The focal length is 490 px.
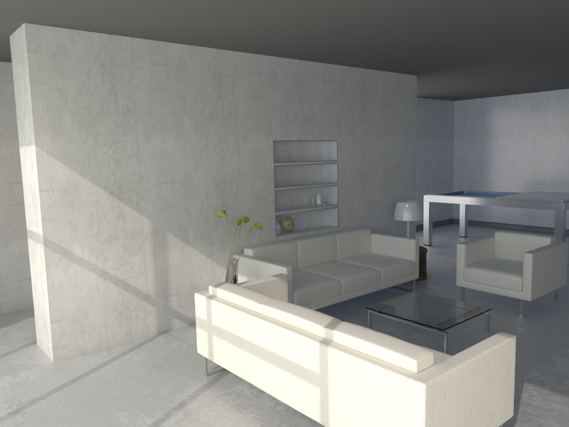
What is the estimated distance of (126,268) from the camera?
4099mm

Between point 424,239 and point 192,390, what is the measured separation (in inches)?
219

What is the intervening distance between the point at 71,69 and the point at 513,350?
349 centimetres

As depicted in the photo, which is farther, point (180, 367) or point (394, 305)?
point (394, 305)

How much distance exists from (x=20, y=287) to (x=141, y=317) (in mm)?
1738

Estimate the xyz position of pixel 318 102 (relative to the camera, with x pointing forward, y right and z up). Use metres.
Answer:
(5.34, 0.37, 1.21)

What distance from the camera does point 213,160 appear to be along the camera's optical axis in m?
4.55

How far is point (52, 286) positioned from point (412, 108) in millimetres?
4747

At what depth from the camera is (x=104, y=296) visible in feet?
13.1

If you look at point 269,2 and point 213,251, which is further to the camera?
point 213,251

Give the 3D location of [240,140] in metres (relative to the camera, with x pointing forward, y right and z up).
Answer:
(4.73, -0.42, 0.70)

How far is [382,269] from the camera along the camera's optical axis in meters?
4.95

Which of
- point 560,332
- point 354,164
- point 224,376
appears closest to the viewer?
point 224,376

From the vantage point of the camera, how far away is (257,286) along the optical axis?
12.1 ft

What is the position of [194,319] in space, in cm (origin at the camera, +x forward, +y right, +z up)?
(455, -83, -98)

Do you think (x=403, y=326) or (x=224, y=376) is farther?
(x=403, y=326)

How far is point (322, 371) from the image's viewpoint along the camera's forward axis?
2.48 meters

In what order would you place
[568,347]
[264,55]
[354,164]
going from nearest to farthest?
1. [568,347]
2. [264,55]
3. [354,164]

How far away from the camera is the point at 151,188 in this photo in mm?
4181

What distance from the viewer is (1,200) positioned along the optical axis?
4.91 m

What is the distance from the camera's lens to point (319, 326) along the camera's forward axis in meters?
2.57

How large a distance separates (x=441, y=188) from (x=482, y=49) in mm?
5330

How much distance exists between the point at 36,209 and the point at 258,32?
2191 mm
